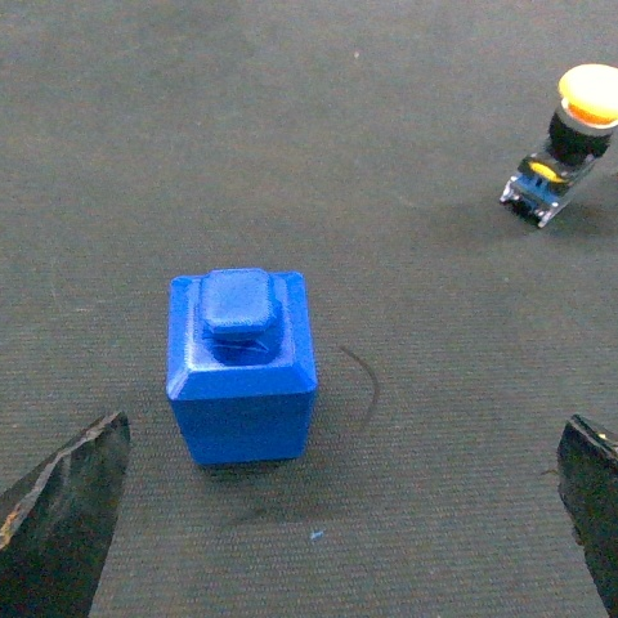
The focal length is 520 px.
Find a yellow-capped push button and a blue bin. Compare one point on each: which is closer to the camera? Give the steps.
Yellow-capped push button: pixel (605, 95), depth ≈ 24.6 cm
Blue bin: pixel (242, 383), depth ≈ 15.8 cm
Comparison: 15.8 < 24.6
Closer: blue bin
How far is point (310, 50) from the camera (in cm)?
39.9
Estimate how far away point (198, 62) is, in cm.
38.0
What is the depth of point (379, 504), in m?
0.211
